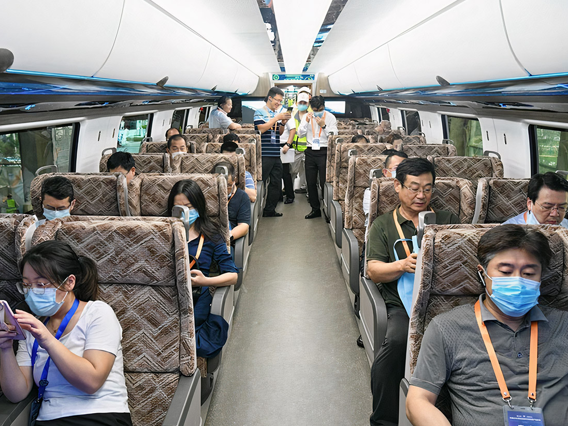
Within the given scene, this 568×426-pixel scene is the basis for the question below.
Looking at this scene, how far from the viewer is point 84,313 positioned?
200 cm

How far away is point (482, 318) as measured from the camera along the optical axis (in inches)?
79.0

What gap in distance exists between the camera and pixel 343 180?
6.11m

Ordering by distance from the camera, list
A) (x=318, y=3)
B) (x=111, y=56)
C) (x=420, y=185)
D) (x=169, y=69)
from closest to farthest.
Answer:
(x=420, y=185) → (x=111, y=56) → (x=318, y=3) → (x=169, y=69)

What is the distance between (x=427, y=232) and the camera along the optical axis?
2.11m

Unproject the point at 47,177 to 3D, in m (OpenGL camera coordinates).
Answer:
(-1.85, 0.28, -3.71)

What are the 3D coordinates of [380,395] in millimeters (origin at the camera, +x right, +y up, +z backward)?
(532, -1003, -2673)

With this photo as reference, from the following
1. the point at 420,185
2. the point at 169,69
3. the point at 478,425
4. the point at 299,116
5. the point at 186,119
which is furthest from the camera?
the point at 186,119

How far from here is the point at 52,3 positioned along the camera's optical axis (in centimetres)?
242

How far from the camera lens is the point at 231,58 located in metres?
9.07

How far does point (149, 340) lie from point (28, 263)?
26.5 inches

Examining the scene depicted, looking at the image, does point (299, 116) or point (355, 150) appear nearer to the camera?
point (355, 150)

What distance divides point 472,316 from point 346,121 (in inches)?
683

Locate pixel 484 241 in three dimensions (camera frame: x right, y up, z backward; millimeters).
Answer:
(836, -121, -2029)

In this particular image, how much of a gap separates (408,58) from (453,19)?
1.90m

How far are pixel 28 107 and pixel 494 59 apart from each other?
3.73 metres

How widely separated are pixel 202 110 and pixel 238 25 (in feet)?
36.1

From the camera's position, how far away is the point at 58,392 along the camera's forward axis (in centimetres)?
194

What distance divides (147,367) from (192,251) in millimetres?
1057

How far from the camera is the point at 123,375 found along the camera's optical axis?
2134mm

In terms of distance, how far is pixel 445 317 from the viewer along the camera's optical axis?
6.71 ft

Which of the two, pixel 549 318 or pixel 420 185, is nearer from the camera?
pixel 549 318

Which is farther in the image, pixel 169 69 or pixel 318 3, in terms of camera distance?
pixel 169 69
